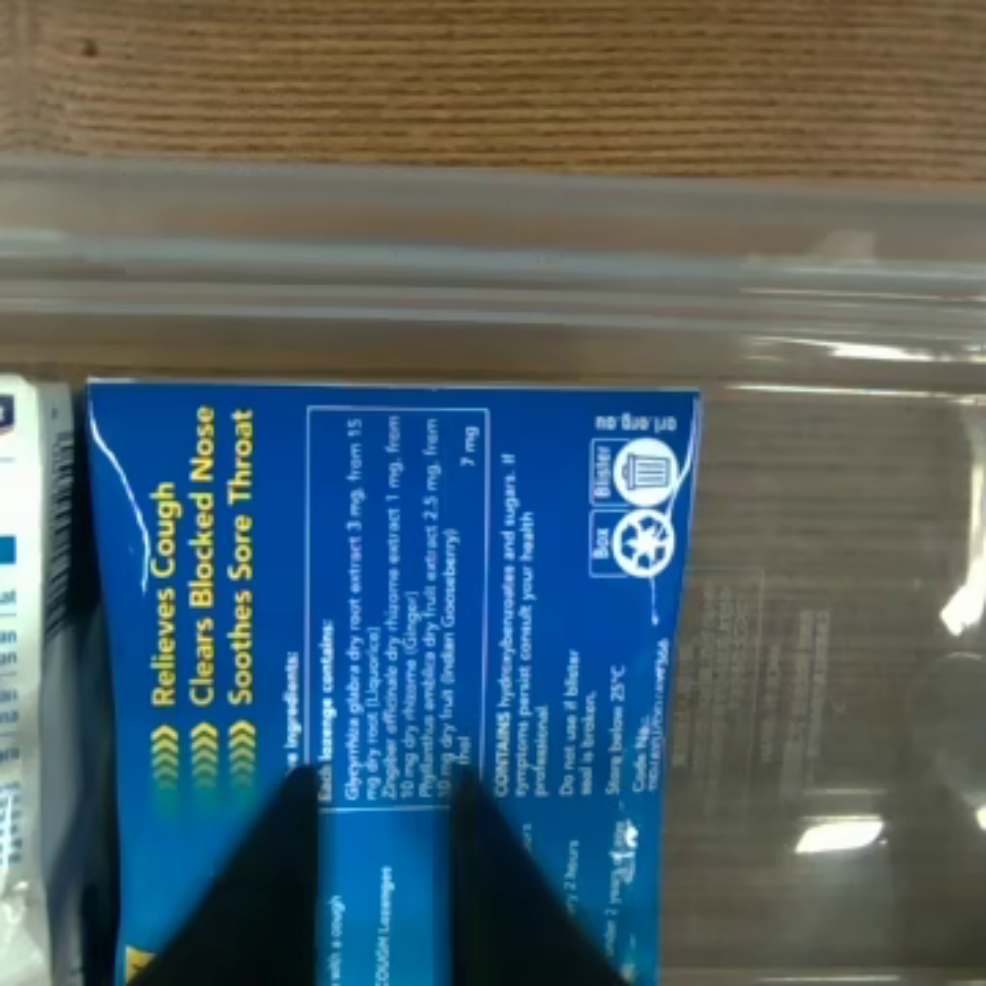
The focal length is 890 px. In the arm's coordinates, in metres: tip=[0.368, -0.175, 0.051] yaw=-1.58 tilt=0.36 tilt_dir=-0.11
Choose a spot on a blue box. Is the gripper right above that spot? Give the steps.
Blue box: at (393, 551)
Where the gripper would land: (379, 732)
Gap right in the image ≈ 0.002 m
Gap up in the image ≈ 0.024 m
Image right, in the arm's axes = (cos(yaw), sin(yaw)) = (cos(-1.58), sin(-1.58)) = (-0.009, -1.000)
Image up, in the arm's axes = (-sin(yaw), cos(yaw)) = (1.000, -0.009)
Move = gap right · image right + gap up · image up = 0.002 · (-0.009, -1.000) + 0.024 · (1.000, -0.009) = (0.024, -0.002) m
Target = tip + move = (0.368, -0.175) + (0.024, -0.002) = (0.392, -0.177) m
Distance to move = √(0.024² + (-0.002)²) = 0.024 m
Lined up (within 0.02 m)? 0.024 ≥ 0.02, so no
